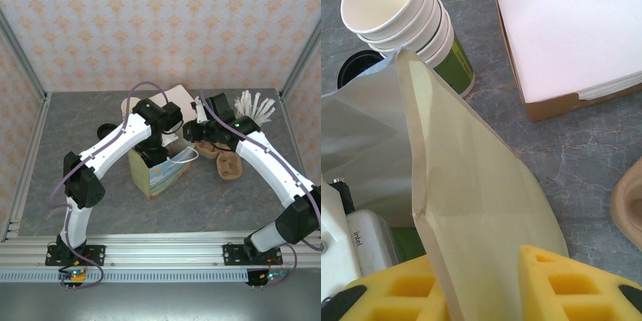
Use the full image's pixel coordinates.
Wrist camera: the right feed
Work out whether the napkin box near [588, 47] or the loose black lid near [357, 67] is the more distant one.
The loose black lid.
Tell me which of the surface at [423, 80] and the surface at [435, 258] is more distant from the lens.
The surface at [423, 80].
Does the surface at [530, 132] lie farther from the camera than the surface at [329, 288]?
Yes.
Find which of the surface at [371, 132] and the surface at [478, 257] lies farther from the camera.
The surface at [371, 132].
Between the loose black lid near [357, 67] and the napkin box near [588, 47], how far is it?
Around 32.6 centimeters.
Q: distance between the surface at [530, 132] and the surface at [329, 288]?
Around 28.8 centimeters.
From the camera, how far is the surface at [564, 53]?
Around 29.9 centimeters.
